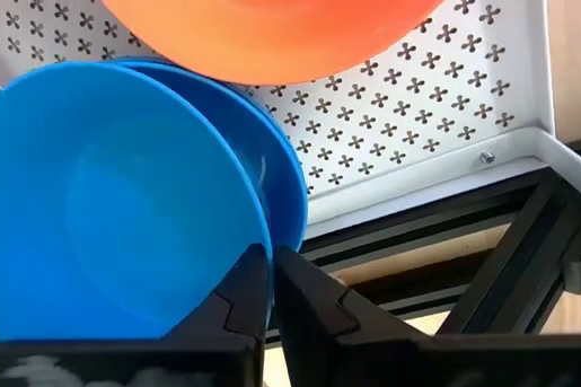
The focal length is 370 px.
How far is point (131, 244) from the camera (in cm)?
15.5
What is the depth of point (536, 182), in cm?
16.0
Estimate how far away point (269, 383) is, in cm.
31.6
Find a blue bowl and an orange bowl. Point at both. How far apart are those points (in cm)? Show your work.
Blue bowl: at (252, 133), depth: about 13.2 cm
Orange bowl: at (245, 41), depth: about 12.6 cm
Gap across the image: about 3.1 cm
Depth gap = 13.2 - 12.6 = 0.6 cm
Distance = sqrt(gap across the image^2 + depth gap^2) = sqrt(3.1^2 + 0.6^2) = 3.2 cm
